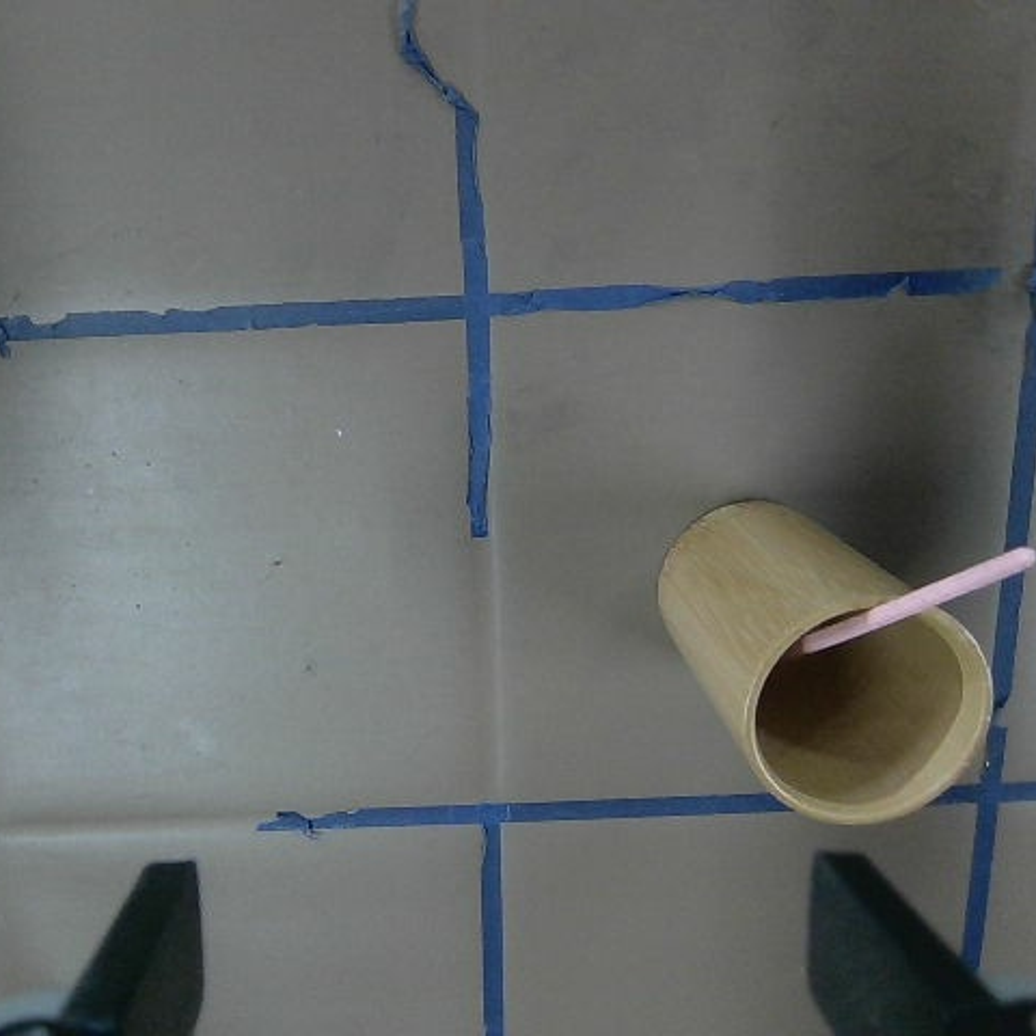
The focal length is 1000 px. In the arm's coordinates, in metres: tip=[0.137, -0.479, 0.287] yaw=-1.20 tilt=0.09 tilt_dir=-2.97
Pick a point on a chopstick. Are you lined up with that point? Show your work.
Chopstick: at (929, 598)
Spot straight below the gripper: (466, 529)
Gap right in the image ~ 0.141 m
Gap up in the image ~ 0.004 m
Image right, in the arm's axes = (cos(yaw), sin(yaw)) = (cos(-1.20), sin(-1.20)) = (0.362, -0.932)
Image up, in the arm's axes = (-sin(yaw), cos(yaw)) = (0.932, 0.362)
Move = gap right * image right + gap up * image up = 0.141 * (0.362, -0.932) + 0.004 * (0.932, 0.362) = (0.055, -0.130) m
New position = tip + move = (0.137, -0.479) + (0.055, -0.130) = (0.192, -0.609) m
Distance to move = sqrt(0.055**2 + (-0.130)**2) = 0.141 m
Lined up (within 0.02 m)? 0.141 >= 0.02, so no
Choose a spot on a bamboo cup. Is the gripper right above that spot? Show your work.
Bamboo cup: at (832, 691)
Spot straight below the gripper: (466, 529)
Gap right in the image ~ 0.149 m
Gap up in the image ~ -0.060 m
Image right, in the arm's axes = (cos(yaw), sin(yaw)) = (cos(-1.20), sin(-1.20)) = (0.362, -0.932)
Image up, in the arm's axes = (-sin(yaw), cos(yaw)) = (0.932, 0.362)
Move = gap right * image right + gap up * image up = 0.149 * (0.362, -0.932) + (-0.060) * (0.932, 0.362) = (-0.002, -0.161) m
New position = tip + move = (0.137, -0.479) + (-0.002, -0.161) = (0.135, -0.640) m
Distance to move = sqrt((-0.002)**2 + (-0.161)**2) = 0.161 m
Lined up (within 0.02 m)? 0.161 >= 0.02, so no
